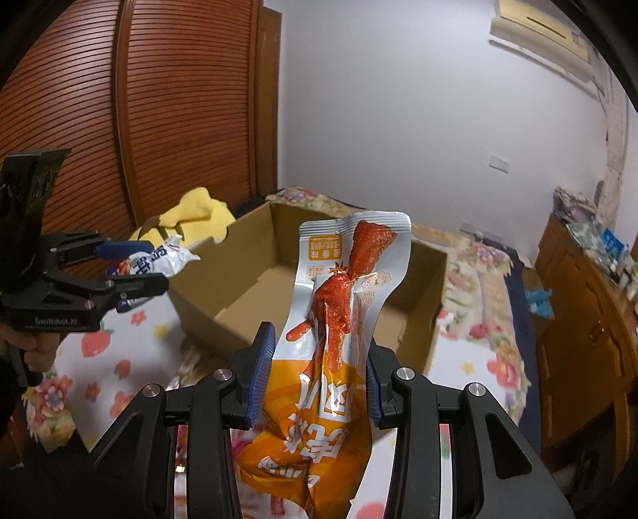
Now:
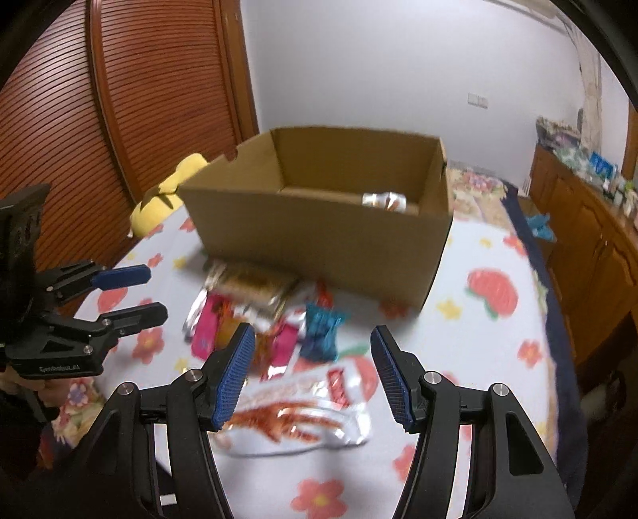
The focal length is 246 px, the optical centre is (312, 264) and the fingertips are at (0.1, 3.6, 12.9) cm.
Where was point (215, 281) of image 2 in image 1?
[189, 372]
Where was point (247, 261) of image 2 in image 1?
[222, 357]
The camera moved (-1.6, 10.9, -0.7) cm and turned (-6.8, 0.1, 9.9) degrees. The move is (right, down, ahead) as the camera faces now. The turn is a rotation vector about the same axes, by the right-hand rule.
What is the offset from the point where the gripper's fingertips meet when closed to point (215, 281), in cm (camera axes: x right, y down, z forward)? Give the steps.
Match in image 1: (189, 372)
Lens distortion: too large to triangulate
Estimated depth ≈ 28.9 cm
Right of the camera ≈ -12.1 cm
Down from the camera ≈ 2.2 cm
From the fingertips = (right, down, depth) - fingertips = (-12.1, 2.2, 28.9) - (0.1, 3.6, 12.9) = (-12.2, -1.4, 16.0) cm
If I closed now, would that point be between the fingertips? no
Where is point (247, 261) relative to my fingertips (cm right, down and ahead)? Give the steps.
Match in image 1: (222, 357)
Lens distortion: too large to triangulate
Estimated depth ≈ 30.8 cm
Right of the camera ≈ -8.3 cm
Down from the camera ≈ -0.4 cm
From the fingertips = (right, down, depth) - fingertips = (-8.3, -0.4, 30.8) - (0.1, 3.6, 12.9) = (-8.4, -4.0, 17.9) cm
If I closed now, would that point be between the fingertips? no
